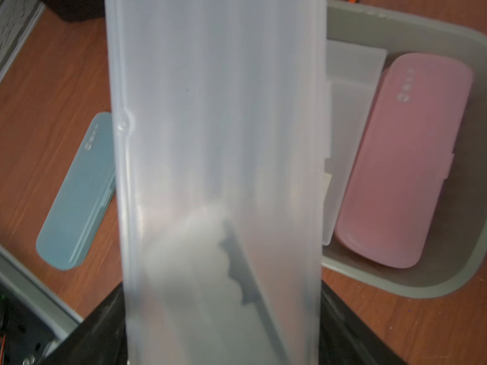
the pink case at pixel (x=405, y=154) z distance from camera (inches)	8.9
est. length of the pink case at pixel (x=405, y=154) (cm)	21.7
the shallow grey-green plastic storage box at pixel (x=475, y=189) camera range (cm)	20.1
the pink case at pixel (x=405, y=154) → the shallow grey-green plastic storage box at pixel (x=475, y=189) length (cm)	6.1
